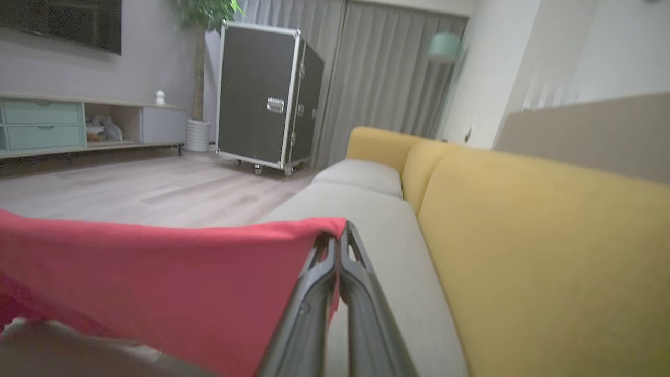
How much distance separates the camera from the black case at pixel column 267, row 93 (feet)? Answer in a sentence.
The depth of the black case at pixel column 267, row 93 is 7.5 feet.
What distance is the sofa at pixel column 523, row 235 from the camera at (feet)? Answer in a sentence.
Looking through the camera, the sofa at pixel column 523, row 235 is about 1.4 feet away.
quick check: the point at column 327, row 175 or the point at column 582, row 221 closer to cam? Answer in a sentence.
Between the point at column 327, row 175 and the point at column 582, row 221, the lens is nearest to the point at column 582, row 221.
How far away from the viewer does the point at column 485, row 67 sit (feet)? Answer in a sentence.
The range from the camera to the point at column 485, row 67 is 6.0 feet.
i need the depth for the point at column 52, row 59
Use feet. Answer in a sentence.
From where the picture was taken, the point at column 52, row 59 is about 5.5 feet away.
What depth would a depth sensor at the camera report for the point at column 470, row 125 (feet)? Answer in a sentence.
The point at column 470, row 125 sits 6.1 feet from the camera.
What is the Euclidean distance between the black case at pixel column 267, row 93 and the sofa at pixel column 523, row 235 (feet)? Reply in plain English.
Straight-line distance, the black case at pixel column 267, row 93 to the sofa at pixel column 523, row 235: 7.7 feet.
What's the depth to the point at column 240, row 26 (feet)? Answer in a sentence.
The point at column 240, row 26 lies at roughly 7.1 feet from the camera.
